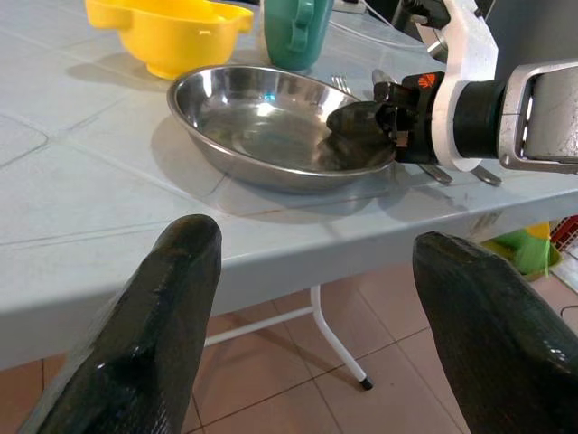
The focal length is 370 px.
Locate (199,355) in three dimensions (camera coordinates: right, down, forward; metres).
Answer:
(-0.022, 0.032, 0.085)

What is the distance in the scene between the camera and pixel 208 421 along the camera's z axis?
78.9 cm

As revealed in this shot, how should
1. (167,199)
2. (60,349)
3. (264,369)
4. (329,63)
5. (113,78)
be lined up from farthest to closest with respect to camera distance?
(264,369)
(329,63)
(113,78)
(167,199)
(60,349)

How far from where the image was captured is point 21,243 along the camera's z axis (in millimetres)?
160

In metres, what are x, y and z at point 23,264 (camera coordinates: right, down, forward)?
(-0.113, 0.020, 0.152)

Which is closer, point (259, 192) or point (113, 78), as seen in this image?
point (259, 192)

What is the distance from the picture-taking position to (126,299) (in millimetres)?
63

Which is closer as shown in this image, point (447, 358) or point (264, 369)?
point (447, 358)

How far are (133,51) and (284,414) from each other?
31.22 inches

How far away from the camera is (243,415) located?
810 mm

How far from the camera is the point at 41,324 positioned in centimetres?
14.7

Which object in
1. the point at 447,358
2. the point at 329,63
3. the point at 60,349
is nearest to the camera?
the point at 447,358

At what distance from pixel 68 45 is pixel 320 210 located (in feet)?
1.023

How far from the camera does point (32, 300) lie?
0.463ft

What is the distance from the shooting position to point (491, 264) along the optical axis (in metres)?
0.075

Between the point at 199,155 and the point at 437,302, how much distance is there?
195 mm

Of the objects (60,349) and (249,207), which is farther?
(249,207)

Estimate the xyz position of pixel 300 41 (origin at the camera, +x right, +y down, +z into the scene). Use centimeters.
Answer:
(0.6, -17.9, 37.4)

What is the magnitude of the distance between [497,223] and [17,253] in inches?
12.34

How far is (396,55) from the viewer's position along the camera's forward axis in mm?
592

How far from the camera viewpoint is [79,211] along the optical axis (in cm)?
18.2

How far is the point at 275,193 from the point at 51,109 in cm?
17.0

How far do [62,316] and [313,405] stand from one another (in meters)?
0.822
